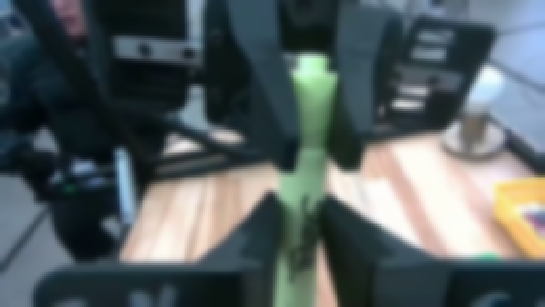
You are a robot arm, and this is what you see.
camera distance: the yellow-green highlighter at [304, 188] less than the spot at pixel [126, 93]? Yes
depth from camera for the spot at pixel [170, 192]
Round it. 59 centimeters
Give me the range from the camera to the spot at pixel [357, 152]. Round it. 8 centimeters
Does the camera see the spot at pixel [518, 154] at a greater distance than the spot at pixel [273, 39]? Yes
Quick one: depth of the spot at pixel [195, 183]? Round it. 60 centimeters
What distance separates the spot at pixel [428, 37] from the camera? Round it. 14 centimeters
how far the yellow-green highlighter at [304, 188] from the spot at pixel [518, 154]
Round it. 57 centimeters
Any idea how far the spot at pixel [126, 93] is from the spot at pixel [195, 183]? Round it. 47 centimeters
